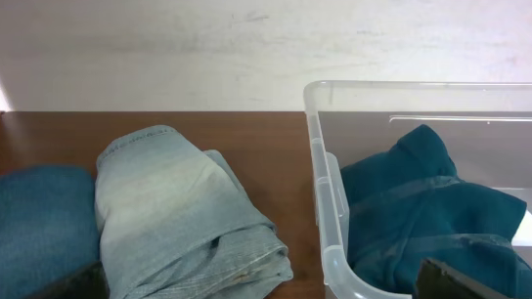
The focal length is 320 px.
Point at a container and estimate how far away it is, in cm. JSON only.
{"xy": [505, 130], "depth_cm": 35.8}
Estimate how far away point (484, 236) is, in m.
0.24
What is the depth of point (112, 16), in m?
0.54
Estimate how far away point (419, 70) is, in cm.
57.4
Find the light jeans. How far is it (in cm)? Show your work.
Position in the image: (195, 251)
Edge pixels: (101, 241), (266, 218)
Apparent size = √((266 − 101)² + (241 − 218)²) = 167 px
Physical size ≈ 14.9 cm
Distance = focal length × physical size ÷ apparent size = 320 × 14.9 ÷ 167 = 28.6 cm
